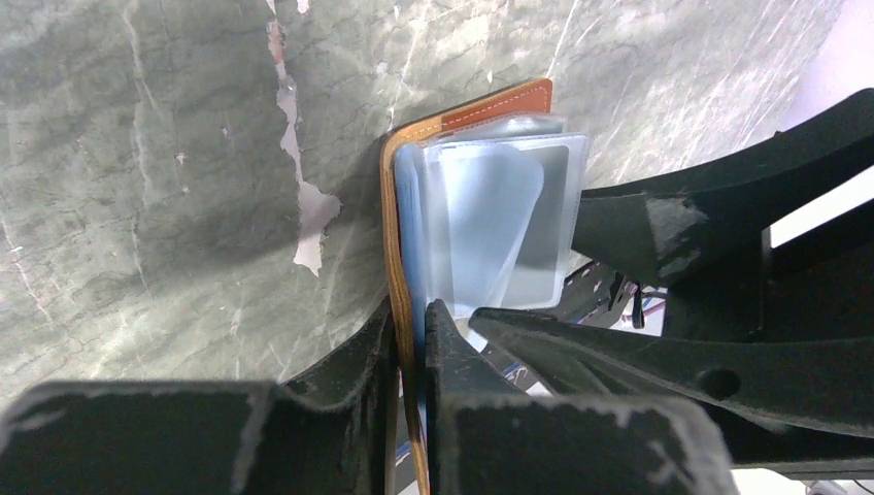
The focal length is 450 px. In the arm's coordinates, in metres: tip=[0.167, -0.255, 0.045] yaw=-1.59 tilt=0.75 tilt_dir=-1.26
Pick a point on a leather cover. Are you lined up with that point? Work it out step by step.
Leather cover: pixel (526, 97)
Where the gripper would land if it went straight down: (349, 244)
Gap right in the picture ≈ 0.086 m
Gap up in the picture ≈ 0.042 m
Picture right, in the arm's axes = (cos(yaw), sin(yaw)) = (cos(-1.59), sin(-1.59)) = (-0.019, -1.000)
Picture up, in the arm's axes = (-sin(yaw), cos(yaw)) = (1.000, -0.019)
Move = gap right * picture right + gap up * picture up = 0.086 * (-0.019, -1.000) + 0.042 * (1.000, -0.019) = (0.040, -0.087) m
Goal = tip + move = (0.167, -0.255) + (0.040, -0.087) = (0.207, -0.342) m
Distance to move = sqrt(0.040^2 + (-0.087)^2) = 0.096 m
Lined up (within 0.02 m)? 0.096 >= 0.02, so no
